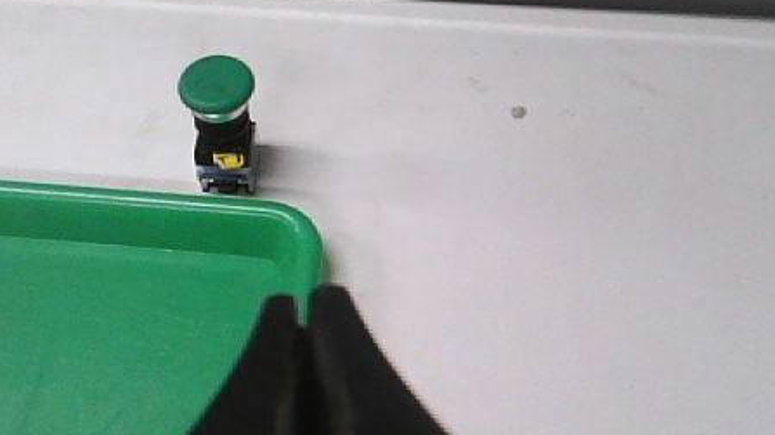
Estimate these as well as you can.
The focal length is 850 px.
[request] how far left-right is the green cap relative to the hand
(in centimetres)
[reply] left by 4.5 centimetres
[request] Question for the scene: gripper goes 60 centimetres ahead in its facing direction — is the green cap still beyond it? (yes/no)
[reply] no
